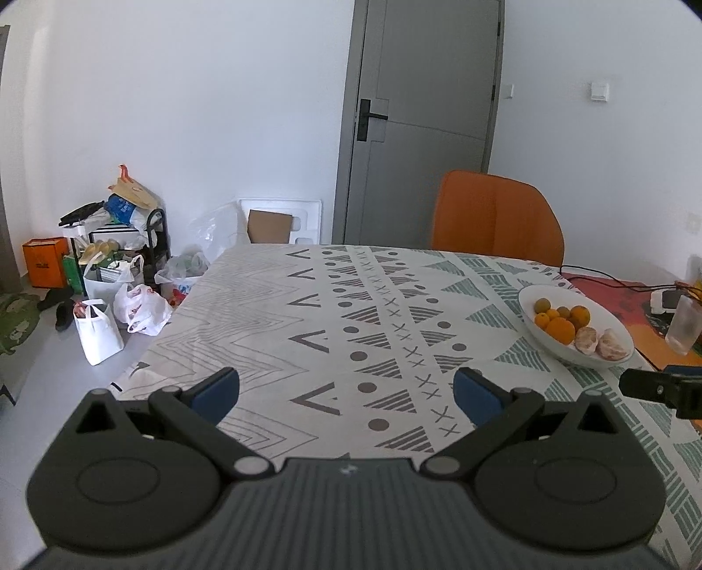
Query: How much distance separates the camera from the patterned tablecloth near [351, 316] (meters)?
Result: Roughly 0.412 meters.
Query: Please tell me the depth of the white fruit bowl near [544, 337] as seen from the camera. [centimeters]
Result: Roughly 35.5 centimeters.
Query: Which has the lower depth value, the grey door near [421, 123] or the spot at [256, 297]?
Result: The spot at [256, 297].
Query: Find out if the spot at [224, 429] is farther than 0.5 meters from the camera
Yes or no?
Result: No.
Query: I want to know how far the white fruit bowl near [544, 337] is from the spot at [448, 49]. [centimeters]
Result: Roughly 178.3 centimeters.
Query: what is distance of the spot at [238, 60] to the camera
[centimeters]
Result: Roughly 132.6 centimeters.
